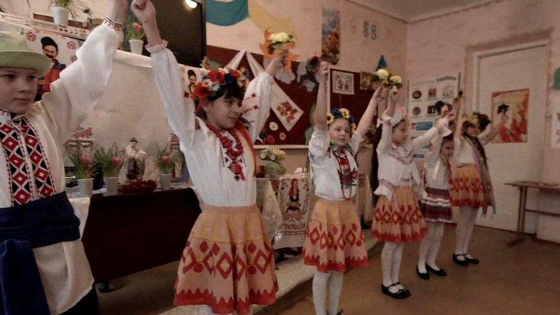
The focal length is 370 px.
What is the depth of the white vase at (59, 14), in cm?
196.3
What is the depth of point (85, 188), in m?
1.816
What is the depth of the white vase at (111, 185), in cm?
194.8
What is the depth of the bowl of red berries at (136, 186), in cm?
205.1
